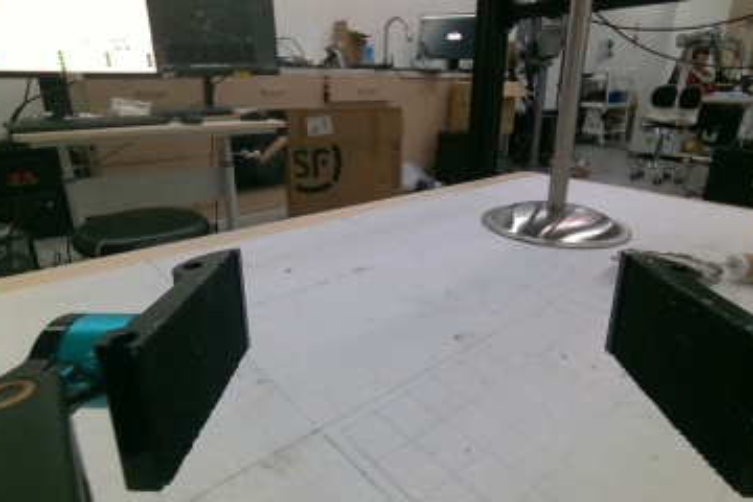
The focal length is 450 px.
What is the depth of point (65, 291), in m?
0.33
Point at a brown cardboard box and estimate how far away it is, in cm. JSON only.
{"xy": [344, 141], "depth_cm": 194.4}
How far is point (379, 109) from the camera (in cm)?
194.3
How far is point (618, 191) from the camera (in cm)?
62.9
